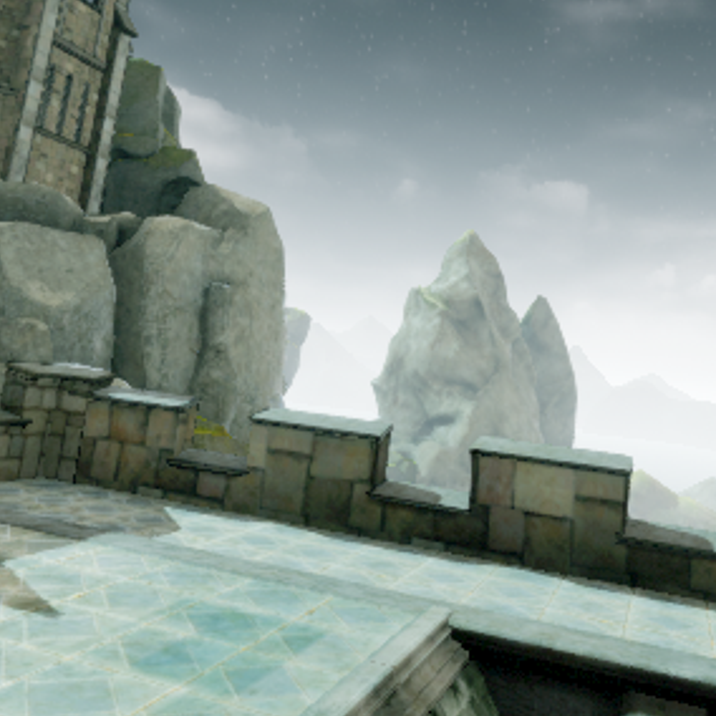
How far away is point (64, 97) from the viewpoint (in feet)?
98.5

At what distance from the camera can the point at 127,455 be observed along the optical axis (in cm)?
1499

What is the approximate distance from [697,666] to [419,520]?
5224 millimetres

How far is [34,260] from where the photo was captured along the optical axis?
1006 inches

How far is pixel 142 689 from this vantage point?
6562mm

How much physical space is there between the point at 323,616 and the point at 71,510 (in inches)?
230

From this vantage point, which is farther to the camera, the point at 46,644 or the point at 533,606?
the point at 533,606

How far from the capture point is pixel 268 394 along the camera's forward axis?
33.3 metres

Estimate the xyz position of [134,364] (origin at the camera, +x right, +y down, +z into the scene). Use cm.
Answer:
(-765, -4, 2866)

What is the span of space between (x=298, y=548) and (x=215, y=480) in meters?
2.76

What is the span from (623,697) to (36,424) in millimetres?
10943

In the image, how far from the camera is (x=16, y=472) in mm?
15000

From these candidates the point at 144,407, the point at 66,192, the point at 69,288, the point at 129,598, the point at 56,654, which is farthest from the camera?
the point at 66,192

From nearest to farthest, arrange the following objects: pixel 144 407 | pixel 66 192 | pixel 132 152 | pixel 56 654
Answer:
pixel 56 654
pixel 144 407
pixel 66 192
pixel 132 152

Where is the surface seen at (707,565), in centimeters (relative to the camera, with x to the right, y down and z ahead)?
(472, 266, 1157)

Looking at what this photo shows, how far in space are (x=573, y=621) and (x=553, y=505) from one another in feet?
8.34

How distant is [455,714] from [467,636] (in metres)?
1.02

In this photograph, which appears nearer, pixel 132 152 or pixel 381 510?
pixel 381 510

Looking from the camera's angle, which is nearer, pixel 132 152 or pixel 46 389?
pixel 46 389

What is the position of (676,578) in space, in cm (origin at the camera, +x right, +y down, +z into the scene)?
(435, 285, 1171)

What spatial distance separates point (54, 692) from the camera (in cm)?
637

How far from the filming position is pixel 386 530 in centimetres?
1322

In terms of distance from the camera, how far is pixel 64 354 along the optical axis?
83.9 feet
